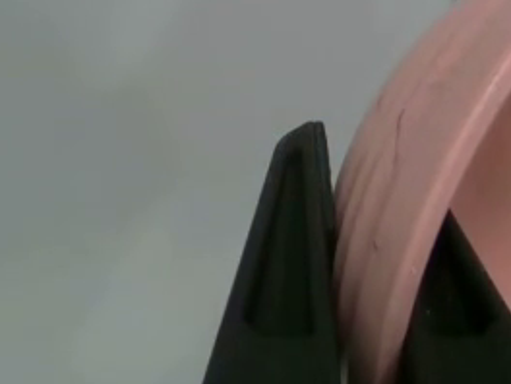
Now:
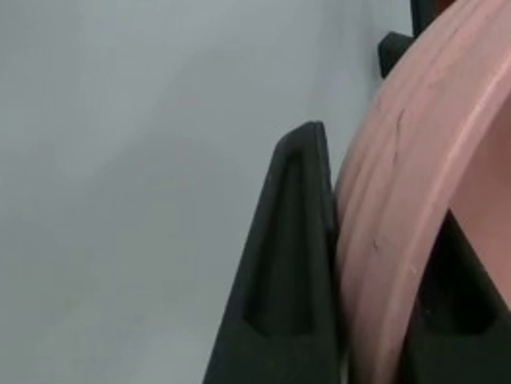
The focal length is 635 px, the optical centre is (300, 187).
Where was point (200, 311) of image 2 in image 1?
[292, 113]
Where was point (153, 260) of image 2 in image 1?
[281, 51]
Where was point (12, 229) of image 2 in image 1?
out of view
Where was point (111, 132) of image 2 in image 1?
out of view
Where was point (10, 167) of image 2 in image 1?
out of view
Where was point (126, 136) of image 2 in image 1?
out of view
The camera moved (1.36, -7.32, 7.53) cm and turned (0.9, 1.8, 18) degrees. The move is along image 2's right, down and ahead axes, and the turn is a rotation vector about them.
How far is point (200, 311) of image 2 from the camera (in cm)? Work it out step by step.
In image 1: (292, 113)
Lens distortion: small
Without the rotation = (292, 113) rotated by (-0.9, -1.8, -18) degrees = (251, 132)
Parallax in y = 132 - 311 = -179 px
Pixels from centre = 132 - 187 = -55 px
Depth = (focal length * move down - pixels from centre * move ahead) / parallax = (635 * (-7.32) - (-55) * 7.53) / (-179) = (-4648.2 - (-414.15)) / (-179) = -4234.05 / (-179) = 23.7 cm
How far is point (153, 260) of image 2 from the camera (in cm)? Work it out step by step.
In image 1: (281, 51)
Lens distortion: small
Without the rotation = (281, 51) rotated by (-0.9, -1.8, -18) degrees = (222, 77)
Parallax in y = 77 - 260 = -183 px
Pixels from centre = 77 - 187 = -110 px
Depth = (focal length * move down - pixels from centre * move ahead) / parallax = (635 * (-7.32) - (-110) * 7.53) / (-183) = (-4648.2 - (-828.3)) / (-183) = -3819.9 / (-183) = 20.9 cm
